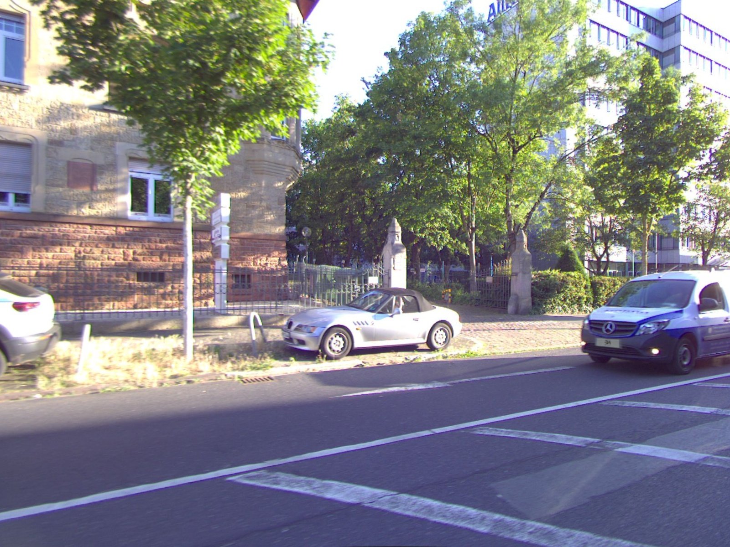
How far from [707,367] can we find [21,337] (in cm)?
1083

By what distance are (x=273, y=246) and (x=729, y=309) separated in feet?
50.4

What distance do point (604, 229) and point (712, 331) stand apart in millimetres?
41224

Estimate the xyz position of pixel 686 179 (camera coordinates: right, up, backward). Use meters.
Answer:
(10.80, 3.04, -14.36)

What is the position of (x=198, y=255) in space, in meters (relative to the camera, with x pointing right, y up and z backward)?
(-5.62, 0.57, -15.72)

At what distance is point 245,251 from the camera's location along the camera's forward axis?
18.5 m

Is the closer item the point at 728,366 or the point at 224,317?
the point at 728,366

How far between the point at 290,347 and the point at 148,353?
246 cm

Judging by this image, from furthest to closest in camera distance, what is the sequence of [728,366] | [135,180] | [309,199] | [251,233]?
[309,199]
[135,180]
[251,233]
[728,366]

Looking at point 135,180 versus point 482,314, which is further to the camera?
point 135,180

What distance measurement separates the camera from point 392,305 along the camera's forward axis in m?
9.05

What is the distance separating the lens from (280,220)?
752 inches

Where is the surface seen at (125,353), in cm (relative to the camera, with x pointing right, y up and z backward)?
(-399, -130, -783)

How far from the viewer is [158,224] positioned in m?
15.3

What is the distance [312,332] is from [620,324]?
18.7 feet

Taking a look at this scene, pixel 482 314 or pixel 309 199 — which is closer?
pixel 482 314

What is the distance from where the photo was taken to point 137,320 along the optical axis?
37.5 feet

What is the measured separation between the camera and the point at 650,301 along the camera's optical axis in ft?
26.5

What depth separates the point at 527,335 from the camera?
11.8 m

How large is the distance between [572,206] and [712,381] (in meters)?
19.3

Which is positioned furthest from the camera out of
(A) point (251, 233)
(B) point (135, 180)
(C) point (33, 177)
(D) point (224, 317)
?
(B) point (135, 180)

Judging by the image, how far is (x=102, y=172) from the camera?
47.9ft

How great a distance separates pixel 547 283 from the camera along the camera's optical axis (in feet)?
59.0
